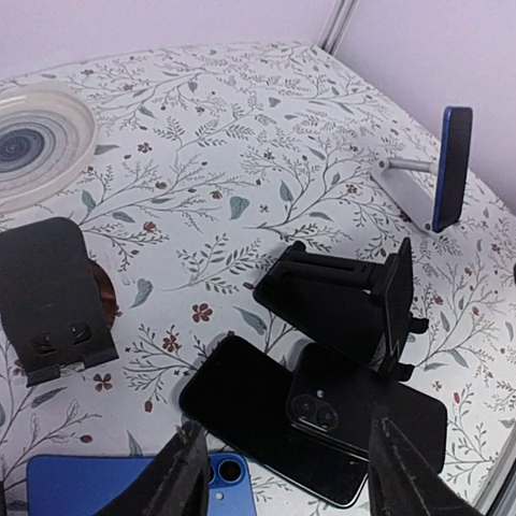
- The white stand located at [412, 196] is to the right of the end effector, true?
A. Yes B. No
- A
- Which way is the black folding phone stand located at [44, 287] from the fingertips, left or right, and how far?
A. 0.149 m left B. 0.149 m right
- A
- How far must you still advance to be level with the black folding phone stand located at [44, 287]?
A. 0.023 m B. 0.038 m C. 0.061 m D. 0.100 m
- D
- Robot, how far forward along the gripper's pointing direction is the white stand located at [412, 196] from your fingertips?
A. 0.385 m B. 0.668 m C. 0.222 m D. 1.159 m
- A
